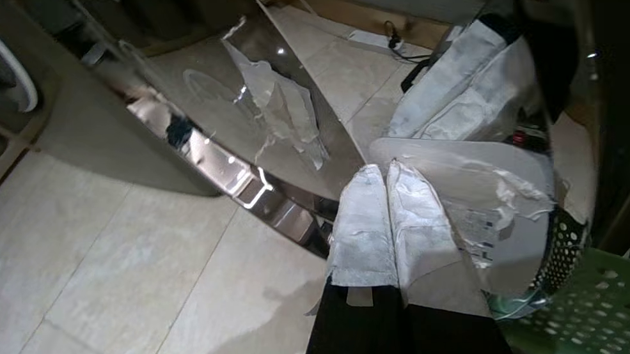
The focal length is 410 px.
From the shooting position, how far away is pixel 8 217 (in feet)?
4.057

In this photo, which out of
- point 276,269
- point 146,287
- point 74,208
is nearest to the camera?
point 276,269

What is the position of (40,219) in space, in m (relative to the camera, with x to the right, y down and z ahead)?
(-0.736, 0.116, 1.175)

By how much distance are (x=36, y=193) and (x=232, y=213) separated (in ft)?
2.258

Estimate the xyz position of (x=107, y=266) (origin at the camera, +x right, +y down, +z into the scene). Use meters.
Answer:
(-0.475, 0.206, 0.990)

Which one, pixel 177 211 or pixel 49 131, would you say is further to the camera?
pixel 177 211

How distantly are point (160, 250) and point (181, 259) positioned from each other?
67 mm

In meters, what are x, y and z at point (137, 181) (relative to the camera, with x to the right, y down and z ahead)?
(-0.389, 0.009, 0.952)

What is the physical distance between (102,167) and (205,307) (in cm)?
38.7

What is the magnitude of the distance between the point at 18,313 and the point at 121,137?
0.585 meters

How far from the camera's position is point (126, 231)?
1.026 metres

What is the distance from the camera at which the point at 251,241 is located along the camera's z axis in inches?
34.21

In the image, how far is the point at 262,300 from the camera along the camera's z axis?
790mm

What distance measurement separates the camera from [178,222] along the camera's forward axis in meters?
0.975

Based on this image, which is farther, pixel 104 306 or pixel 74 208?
pixel 74 208

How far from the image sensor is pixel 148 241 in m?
0.983

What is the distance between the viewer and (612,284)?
372mm

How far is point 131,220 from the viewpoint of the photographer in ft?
3.406

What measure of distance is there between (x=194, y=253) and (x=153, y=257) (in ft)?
0.364

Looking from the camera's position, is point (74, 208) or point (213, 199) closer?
point (213, 199)

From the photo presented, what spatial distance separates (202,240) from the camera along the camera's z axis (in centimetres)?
91.8

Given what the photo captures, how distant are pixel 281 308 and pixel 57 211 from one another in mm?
760

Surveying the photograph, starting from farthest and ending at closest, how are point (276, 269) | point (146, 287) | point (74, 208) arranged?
point (74, 208), point (146, 287), point (276, 269)
